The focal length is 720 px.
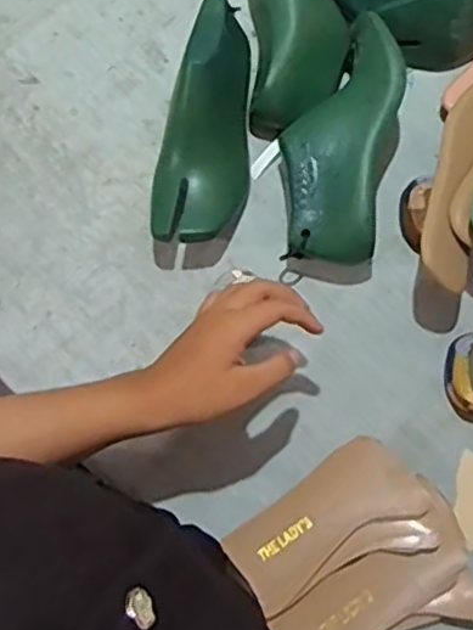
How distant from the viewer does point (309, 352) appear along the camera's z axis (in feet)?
2.020

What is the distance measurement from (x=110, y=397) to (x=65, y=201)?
0.241 metres

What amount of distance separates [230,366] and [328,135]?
22.7cm

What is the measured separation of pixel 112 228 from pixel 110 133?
0.094 meters

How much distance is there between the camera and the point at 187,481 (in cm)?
59.4

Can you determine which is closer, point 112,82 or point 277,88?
point 277,88

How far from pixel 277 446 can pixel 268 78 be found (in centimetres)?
31.0

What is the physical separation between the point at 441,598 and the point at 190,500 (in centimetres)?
19.6

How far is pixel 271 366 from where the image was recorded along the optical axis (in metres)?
0.495

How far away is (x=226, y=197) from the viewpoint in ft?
2.011

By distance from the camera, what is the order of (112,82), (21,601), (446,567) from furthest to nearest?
1. (112,82)
2. (446,567)
3. (21,601)

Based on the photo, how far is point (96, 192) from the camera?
646 millimetres

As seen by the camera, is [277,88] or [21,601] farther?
[277,88]

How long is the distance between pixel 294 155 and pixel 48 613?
41.5cm

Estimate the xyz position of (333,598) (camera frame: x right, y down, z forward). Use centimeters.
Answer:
(7.2, 20.0, 56.5)

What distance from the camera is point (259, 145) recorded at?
0.645 m

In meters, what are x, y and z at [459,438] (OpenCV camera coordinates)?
(0.180, 0.096, 0.594)

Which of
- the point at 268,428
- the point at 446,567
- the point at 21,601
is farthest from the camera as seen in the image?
the point at 268,428

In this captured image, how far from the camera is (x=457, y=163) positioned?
0.585m

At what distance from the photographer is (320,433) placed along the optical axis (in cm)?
60.0

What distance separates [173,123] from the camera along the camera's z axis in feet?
1.938

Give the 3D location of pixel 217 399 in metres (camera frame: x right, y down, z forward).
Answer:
(-0.012, 0.052, 0.489)

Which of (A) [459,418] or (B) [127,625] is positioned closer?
(B) [127,625]
